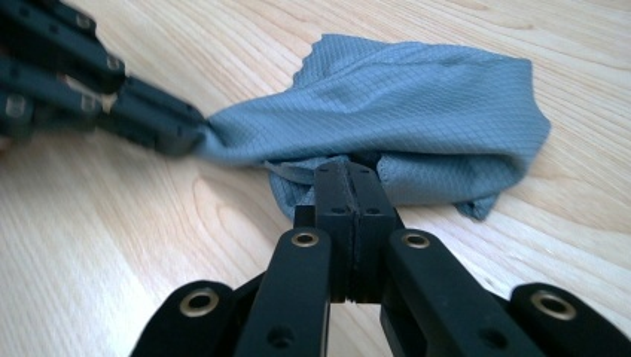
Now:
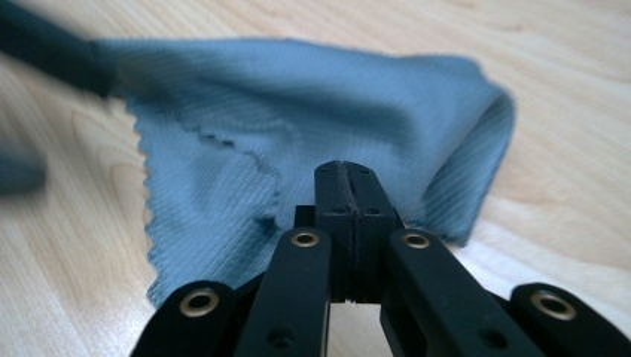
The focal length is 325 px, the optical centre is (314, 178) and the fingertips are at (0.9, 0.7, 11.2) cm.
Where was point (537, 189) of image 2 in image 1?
[549, 166]
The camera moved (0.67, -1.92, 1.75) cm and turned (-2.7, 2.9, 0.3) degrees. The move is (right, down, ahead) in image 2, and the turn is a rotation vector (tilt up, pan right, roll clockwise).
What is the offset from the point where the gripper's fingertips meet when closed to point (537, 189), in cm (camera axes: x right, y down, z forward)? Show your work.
In image 1: (549, 166)
Lens distortion: small
Corrected for the turn = (549, 166) rotated by (2.7, -2.9, -0.3) degrees = (525, 150)
Disparity in y = 150 - 189 = -39 px
Pixels from centre = 150 - 178 = -28 px
Depth = (focal length * move down - pixels from centre * move ahead) / disparity = (325 * (-1.92) - (-28) * 1.75) / (-39) = (-624 - (-49)) / (-39) = -575 / (-39) = 14.7 cm
Right of the camera = (x - centre x) * depth / focal length = (537 - 314) * 14.7 / 325 = 10.1 cm
Down from the camera = (y - centre y) * depth / focal length = (189 - 178) * 14.7 / 325 = 0.5 cm
From the fingertips = (right, down, depth) - fingertips = (10.1, 0.5, 14.7) - (0.9, 0.7, 11.2) = (9.2, -0.2, 3.5) cm
Between the fingers? no
